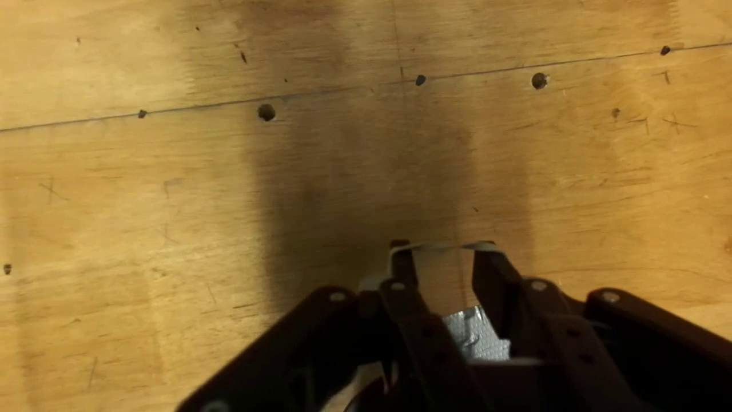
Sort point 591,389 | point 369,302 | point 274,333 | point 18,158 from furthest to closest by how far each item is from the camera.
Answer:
point 18,158
point 369,302
point 274,333
point 591,389

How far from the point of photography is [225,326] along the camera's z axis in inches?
9.51

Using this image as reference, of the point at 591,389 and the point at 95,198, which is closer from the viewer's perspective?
the point at 591,389

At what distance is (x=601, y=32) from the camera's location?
241 millimetres

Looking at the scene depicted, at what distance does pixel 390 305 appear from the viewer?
11.7cm

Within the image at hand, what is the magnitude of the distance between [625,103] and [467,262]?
0.424 ft

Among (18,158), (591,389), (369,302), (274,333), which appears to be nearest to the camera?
(591,389)

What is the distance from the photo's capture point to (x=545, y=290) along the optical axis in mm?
126

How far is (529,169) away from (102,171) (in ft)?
0.794

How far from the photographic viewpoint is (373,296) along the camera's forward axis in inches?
5.13

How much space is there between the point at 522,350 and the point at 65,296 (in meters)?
0.246

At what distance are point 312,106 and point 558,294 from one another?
16.5 centimetres

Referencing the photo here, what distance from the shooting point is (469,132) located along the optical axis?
240mm

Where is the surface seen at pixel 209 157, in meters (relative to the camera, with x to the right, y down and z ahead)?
(-0.089, -0.029, 0.236)

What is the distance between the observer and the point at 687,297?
249 mm

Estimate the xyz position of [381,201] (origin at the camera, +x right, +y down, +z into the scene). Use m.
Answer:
(0.007, -0.004, 0.240)

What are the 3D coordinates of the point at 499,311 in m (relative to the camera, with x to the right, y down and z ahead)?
(0.044, 0.035, 0.141)

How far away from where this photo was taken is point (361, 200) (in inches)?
9.45

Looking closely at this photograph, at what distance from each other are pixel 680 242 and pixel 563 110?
10.4cm

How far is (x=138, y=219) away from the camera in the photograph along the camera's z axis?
237 millimetres

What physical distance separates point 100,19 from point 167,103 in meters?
0.058

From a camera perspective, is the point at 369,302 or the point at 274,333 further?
the point at 369,302

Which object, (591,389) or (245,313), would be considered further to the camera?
(245,313)
